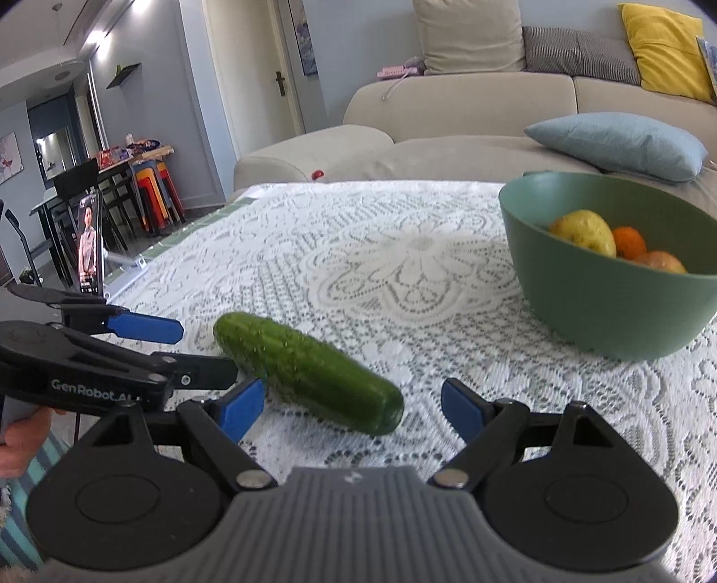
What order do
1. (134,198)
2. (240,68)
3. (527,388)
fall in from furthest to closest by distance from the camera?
(134,198)
(240,68)
(527,388)

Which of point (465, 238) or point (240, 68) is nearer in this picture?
point (465, 238)

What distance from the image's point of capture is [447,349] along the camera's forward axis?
0.705ft

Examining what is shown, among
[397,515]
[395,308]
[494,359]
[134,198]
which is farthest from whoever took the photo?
[134,198]

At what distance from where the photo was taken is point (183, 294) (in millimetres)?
362

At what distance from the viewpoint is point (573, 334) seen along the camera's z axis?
170 millimetres

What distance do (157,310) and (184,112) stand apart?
2.435 m

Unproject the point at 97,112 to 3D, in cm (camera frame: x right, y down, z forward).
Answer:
(-301.9, -223.2, 260.3)

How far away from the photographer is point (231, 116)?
87.13 inches

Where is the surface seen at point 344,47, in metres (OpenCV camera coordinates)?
(-0.045, -1.275, 1.332)

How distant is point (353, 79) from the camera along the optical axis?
1.411 metres

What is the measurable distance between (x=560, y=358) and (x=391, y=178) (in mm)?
581

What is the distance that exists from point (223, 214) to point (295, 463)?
62.2 centimetres

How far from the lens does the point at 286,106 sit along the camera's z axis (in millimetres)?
2707

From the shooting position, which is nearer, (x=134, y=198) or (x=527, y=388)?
(x=527, y=388)

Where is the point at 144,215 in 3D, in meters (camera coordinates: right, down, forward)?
(-1.772, -0.738, 2.387)

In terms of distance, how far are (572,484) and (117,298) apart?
0.520 metres

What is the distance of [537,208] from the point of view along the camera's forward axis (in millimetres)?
250

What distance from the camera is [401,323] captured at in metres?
0.247

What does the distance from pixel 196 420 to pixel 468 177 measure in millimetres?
630

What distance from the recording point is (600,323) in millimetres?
145

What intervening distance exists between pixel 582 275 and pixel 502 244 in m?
0.194

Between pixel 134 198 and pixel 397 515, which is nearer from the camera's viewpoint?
pixel 397 515
